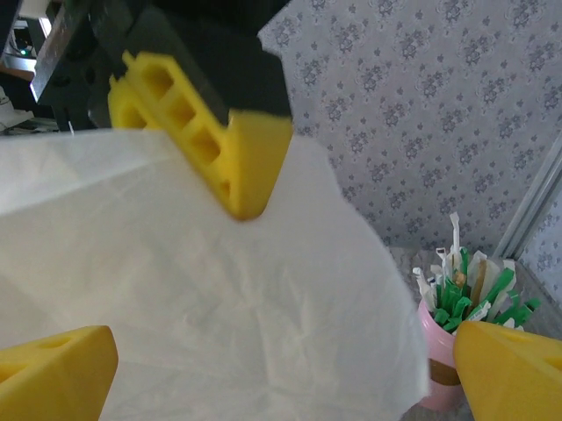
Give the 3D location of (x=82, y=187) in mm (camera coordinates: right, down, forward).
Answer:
(-59, -7, 100)

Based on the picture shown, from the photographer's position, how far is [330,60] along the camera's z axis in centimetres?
63.4

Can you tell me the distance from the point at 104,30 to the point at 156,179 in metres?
0.05

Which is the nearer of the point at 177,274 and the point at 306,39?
the point at 177,274

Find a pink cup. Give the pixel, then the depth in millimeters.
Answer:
[443,374], 443 millimeters

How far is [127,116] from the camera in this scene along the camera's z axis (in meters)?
0.12

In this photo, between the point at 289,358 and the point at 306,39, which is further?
the point at 306,39

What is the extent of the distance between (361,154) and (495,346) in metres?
0.69

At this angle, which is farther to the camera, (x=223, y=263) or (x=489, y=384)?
(x=223, y=263)

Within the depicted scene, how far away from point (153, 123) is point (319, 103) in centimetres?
60.7

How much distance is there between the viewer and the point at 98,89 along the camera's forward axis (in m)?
0.12

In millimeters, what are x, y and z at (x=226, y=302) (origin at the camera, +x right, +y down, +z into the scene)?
(-19, 31, 117)

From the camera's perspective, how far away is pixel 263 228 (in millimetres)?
127

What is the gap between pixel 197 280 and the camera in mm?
114

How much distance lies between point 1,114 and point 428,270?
4.765 ft

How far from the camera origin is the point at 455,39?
602mm

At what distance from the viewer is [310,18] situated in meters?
0.60

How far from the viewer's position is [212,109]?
0.337 feet
